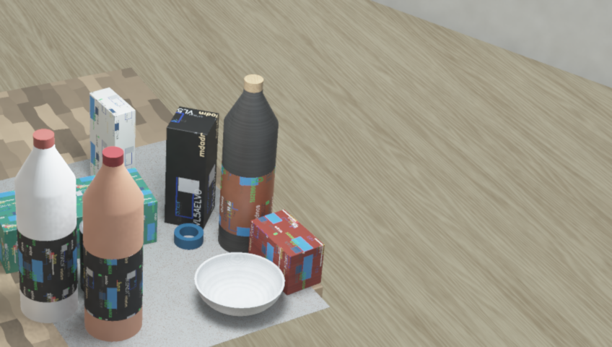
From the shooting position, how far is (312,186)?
13.588 ft

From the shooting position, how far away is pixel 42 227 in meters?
1.984

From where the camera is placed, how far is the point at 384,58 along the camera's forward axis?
487.0 centimetres

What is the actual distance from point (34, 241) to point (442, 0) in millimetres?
3290

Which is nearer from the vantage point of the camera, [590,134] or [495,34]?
[590,134]

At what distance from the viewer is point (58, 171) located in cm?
196.3

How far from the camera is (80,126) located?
101.06 inches

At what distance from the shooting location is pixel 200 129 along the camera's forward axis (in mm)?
2222

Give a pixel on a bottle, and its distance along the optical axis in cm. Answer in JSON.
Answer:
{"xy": [247, 165], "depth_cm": 216.7}

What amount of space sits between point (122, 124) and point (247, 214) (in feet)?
0.875

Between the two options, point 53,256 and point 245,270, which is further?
point 245,270

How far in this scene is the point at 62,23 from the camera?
4912mm

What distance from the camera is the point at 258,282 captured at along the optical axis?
7.181 ft

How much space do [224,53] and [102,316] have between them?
2851 mm

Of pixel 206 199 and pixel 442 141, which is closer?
pixel 206 199

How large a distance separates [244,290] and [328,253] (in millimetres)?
1692

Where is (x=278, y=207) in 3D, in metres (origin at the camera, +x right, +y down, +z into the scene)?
(-0.082, 0.100, 4.037)

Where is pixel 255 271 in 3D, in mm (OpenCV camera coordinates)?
(-81, 158, 2196)
